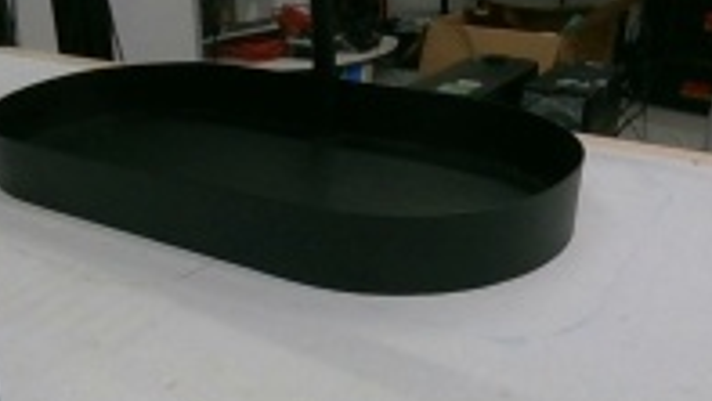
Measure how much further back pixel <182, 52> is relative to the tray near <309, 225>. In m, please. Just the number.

2.3

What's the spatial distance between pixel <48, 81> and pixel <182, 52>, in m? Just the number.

2.2

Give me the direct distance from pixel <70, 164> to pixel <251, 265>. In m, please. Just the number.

0.1

